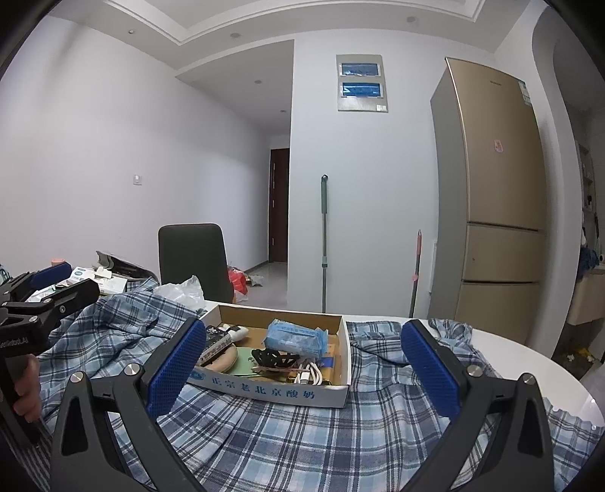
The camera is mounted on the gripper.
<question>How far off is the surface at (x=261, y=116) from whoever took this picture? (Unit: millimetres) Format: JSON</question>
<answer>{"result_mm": 3120}</answer>
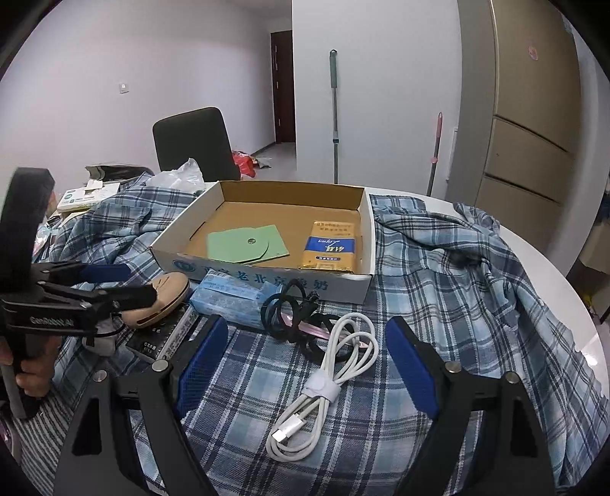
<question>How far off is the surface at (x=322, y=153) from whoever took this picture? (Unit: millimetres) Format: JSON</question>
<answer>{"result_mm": 1318}</answer>
